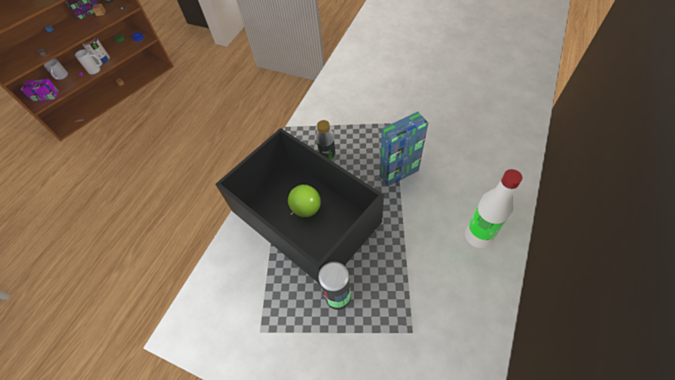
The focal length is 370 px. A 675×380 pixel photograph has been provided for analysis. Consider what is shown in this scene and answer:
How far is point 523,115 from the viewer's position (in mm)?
1001

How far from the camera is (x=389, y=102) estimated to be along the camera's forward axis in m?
1.062

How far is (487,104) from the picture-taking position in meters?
1.032

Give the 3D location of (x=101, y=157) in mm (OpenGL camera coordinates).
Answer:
(-1295, 176, -2041)

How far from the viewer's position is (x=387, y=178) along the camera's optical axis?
0.881 metres

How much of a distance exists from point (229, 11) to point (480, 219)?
2292 millimetres

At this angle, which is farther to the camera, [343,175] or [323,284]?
[343,175]

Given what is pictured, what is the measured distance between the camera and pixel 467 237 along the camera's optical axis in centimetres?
81.4

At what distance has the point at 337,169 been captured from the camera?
2.635 feet

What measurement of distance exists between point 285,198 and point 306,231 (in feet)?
0.344

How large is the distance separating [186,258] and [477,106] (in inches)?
53.72

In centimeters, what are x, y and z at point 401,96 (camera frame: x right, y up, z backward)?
(18.3, 26.7, -107.0)

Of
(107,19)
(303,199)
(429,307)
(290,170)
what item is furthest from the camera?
(107,19)

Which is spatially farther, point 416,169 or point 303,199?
point 416,169

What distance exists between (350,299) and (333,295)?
0.324ft

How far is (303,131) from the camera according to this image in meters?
1.021

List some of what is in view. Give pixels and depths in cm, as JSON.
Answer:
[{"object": "can", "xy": [335, 285], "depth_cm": 64.7}, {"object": "bottle", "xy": [325, 140], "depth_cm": 87.8}, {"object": "box", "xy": [402, 148], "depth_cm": 80.4}]

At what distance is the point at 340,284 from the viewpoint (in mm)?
647
